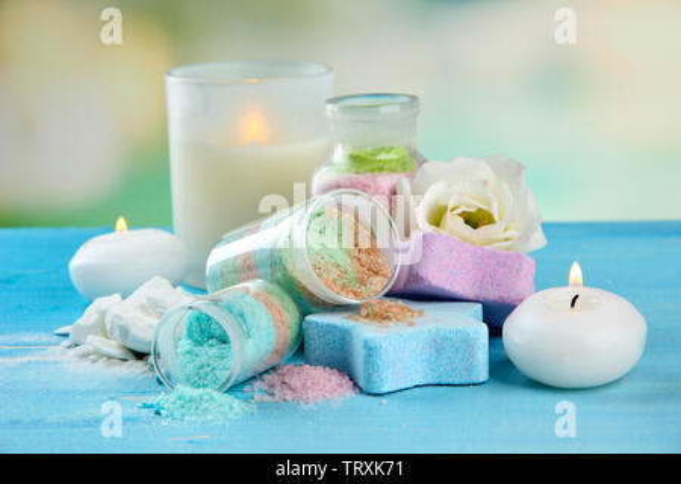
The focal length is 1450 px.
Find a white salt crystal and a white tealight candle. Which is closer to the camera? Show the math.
White salt crystal: at (143, 313), depth ≈ 56.9 cm
White tealight candle: at (574, 336), depth ≈ 51.1 cm
Compare the depths: 51.1 < 56.9
Closer: white tealight candle
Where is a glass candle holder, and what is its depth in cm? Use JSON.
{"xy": [238, 142], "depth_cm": 63.0}
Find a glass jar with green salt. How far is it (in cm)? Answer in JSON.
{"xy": [314, 251], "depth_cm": 56.0}
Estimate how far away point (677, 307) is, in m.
0.602
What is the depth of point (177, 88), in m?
0.635
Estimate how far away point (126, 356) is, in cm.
55.9
